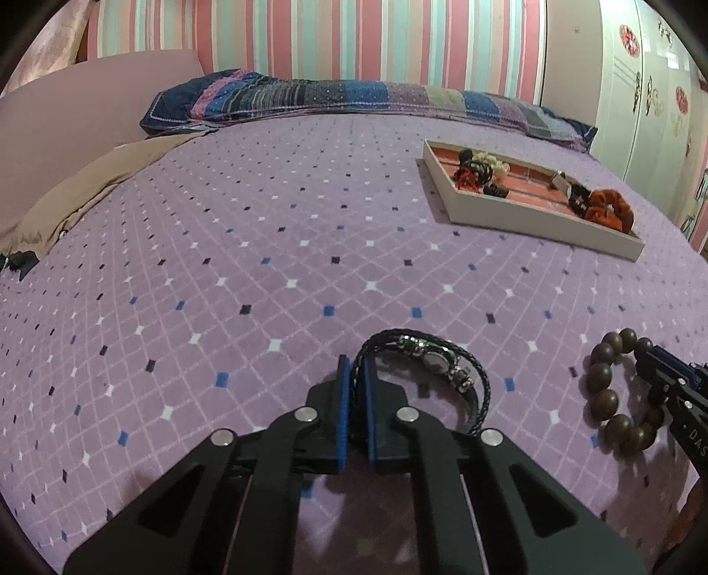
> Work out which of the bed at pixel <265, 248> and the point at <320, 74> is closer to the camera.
the bed at pixel <265, 248>
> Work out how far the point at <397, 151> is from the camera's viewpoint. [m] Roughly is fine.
roughly 0.45 metres
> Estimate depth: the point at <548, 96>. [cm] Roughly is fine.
roughly 110 centimetres
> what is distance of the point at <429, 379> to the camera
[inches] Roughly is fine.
roughly 5 inches
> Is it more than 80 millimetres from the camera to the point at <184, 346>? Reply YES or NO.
YES
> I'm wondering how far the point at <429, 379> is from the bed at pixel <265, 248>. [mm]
roughly 161 millimetres
